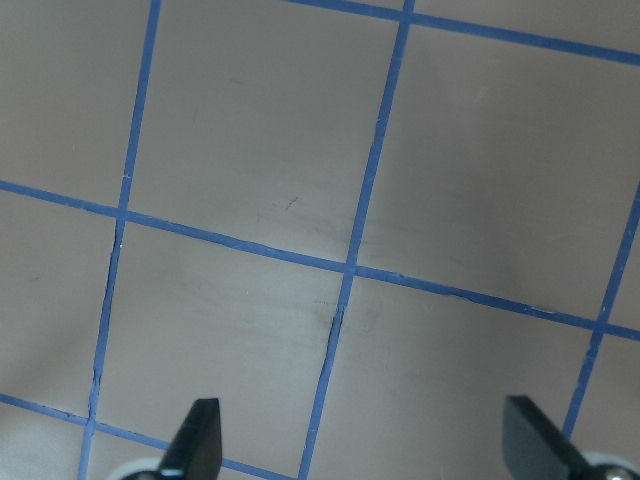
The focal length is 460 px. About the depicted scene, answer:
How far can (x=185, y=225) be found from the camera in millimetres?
473

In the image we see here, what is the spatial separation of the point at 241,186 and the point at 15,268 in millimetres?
270

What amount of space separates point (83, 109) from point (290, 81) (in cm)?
21.6

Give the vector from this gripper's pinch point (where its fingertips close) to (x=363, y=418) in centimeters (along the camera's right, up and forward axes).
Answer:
(2.8, -12.5, 31.3)

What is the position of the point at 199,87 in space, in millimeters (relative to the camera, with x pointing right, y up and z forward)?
(-123, 149, 455)

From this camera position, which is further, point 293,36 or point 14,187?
point 14,187

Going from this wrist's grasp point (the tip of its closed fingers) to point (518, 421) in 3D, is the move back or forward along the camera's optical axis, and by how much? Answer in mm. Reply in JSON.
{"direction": "back", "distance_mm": 27}

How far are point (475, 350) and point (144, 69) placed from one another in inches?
16.86

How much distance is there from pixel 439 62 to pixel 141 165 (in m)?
0.308

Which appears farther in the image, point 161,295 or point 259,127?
point 161,295

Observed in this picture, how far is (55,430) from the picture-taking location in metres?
0.519

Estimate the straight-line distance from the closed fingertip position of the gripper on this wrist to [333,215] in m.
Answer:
0.304

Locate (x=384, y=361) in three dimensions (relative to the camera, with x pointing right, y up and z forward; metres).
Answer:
(0.060, -0.122, 0.464)

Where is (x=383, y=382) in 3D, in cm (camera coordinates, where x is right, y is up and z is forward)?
(6.0, -14.4, 46.6)

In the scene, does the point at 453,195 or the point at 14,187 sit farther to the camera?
the point at 14,187

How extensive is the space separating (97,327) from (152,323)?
0.064m

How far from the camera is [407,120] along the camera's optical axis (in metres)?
0.434

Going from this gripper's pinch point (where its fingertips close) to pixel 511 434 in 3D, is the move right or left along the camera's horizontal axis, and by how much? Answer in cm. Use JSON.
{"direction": "right", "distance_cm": 4.4}

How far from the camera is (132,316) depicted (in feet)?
1.613

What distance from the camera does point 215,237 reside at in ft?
1.542

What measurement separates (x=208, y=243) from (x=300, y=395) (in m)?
0.183

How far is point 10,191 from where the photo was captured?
1.615ft

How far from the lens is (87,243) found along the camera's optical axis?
48.8 cm

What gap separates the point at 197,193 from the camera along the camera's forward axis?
0.467 m

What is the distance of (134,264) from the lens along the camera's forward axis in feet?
1.589
